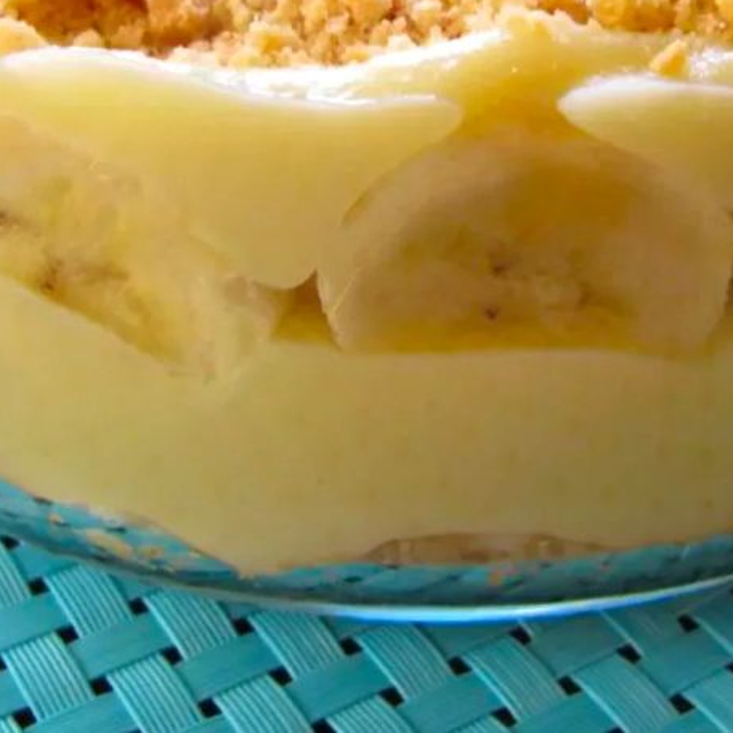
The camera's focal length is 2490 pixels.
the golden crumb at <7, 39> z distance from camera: 190 mm
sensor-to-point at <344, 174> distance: 184 mm
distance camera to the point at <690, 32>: 192 mm
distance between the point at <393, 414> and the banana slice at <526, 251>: 17 mm
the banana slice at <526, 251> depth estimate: 193 mm
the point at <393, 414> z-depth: 197 mm
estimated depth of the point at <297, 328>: 192 mm
